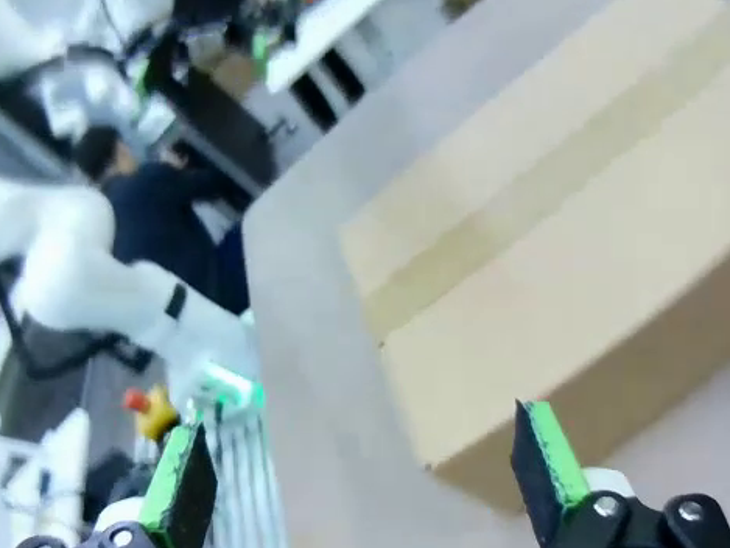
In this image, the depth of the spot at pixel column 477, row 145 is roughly 0.412 meters.
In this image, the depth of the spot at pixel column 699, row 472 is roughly 0.278 meters.
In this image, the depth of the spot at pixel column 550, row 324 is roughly 0.285 meters.
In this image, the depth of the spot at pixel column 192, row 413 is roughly 0.846 meters.
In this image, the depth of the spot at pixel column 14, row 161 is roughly 4.332 meters.
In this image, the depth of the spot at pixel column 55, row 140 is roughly 4.725 meters.
